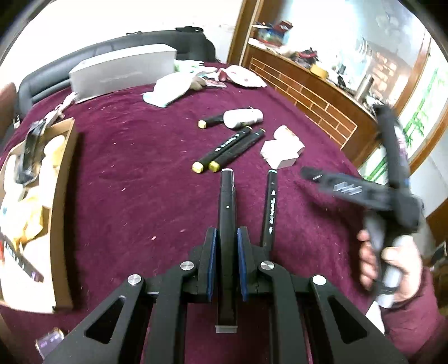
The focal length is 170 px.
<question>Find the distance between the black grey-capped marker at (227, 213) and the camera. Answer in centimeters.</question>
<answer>13.2</answer>
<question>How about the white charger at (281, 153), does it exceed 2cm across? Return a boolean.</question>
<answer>true</answer>
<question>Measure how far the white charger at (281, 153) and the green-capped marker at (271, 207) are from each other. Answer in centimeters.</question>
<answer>10.0</answer>
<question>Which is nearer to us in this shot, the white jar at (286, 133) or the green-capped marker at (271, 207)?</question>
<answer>green-capped marker</answer>
